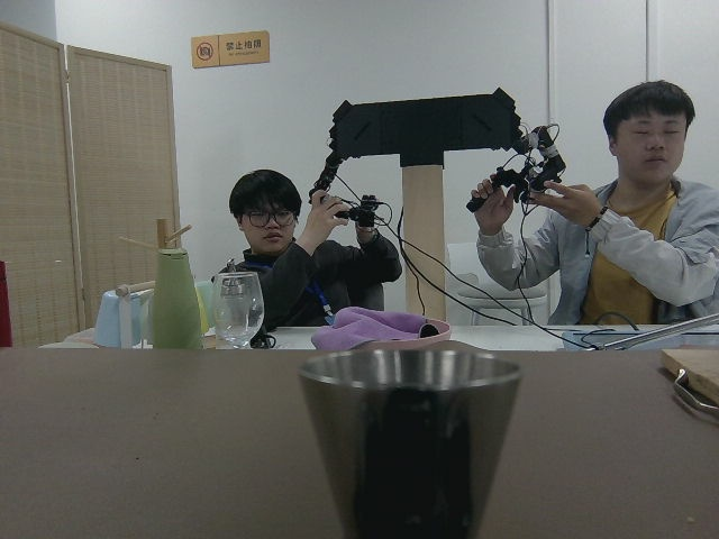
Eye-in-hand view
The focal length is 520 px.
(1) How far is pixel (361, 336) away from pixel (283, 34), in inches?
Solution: ~88.1 inches
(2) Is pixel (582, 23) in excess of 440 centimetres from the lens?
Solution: no
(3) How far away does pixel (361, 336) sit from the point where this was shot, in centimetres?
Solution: ~74.7 centimetres
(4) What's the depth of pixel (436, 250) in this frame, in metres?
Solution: ~1.218 metres
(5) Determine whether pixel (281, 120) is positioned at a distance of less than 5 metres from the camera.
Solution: yes
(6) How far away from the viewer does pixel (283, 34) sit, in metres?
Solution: ~2.559 metres
